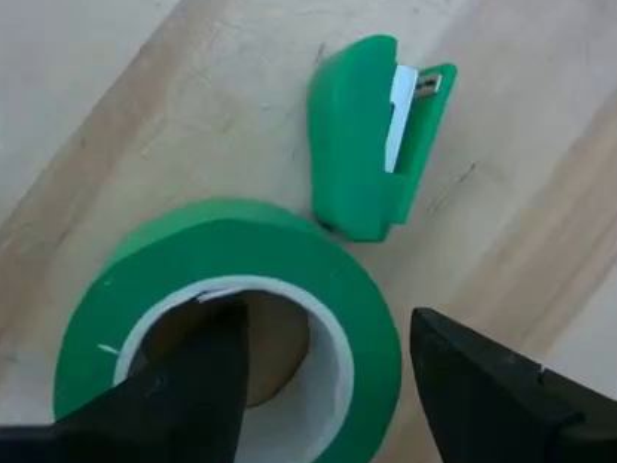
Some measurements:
From where the camera stands, is pixel (27,152) or pixel (503,311) closer?
=> Pixel (27,152).
Determine whether pixel (601,18) is positioned at a distance of less than 6 cm from the camera.
=> No.
please estimate depth for pixel (501,250)
=> 11.9 cm.
Depth comparison between pixel (582,186) and pixel (226,154): which is farther?
=> Pixel (582,186).
Compute the norm of the vector from pixel (501,250) to pixel (27,152).
=> 10.7 cm.
Looking at this photo, what's the depth of pixel (498,227)?
=> 11.8 cm.
